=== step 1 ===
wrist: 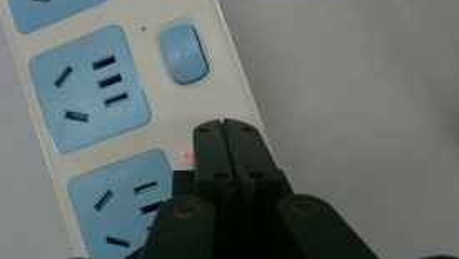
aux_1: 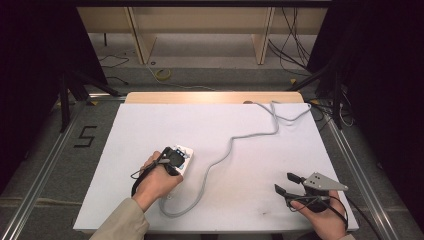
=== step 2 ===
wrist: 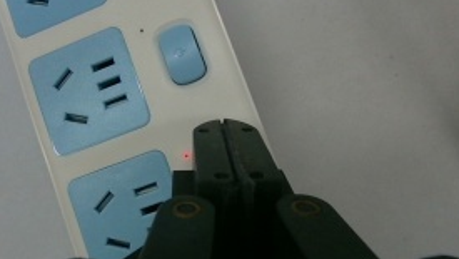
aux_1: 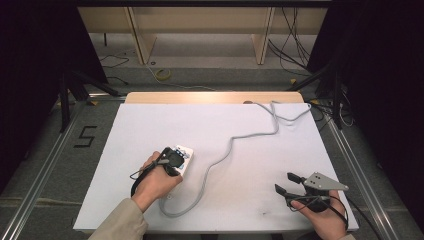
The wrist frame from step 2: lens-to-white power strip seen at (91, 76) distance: 114 mm
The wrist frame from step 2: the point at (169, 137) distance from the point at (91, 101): 29 mm
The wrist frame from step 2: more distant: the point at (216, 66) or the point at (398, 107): the point at (398, 107)
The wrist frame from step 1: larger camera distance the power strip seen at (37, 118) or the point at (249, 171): the power strip seen at (37, 118)
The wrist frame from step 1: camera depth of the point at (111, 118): 113 mm
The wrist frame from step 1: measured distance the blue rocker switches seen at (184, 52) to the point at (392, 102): 80 mm
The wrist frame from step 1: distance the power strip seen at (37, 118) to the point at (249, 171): 78 mm
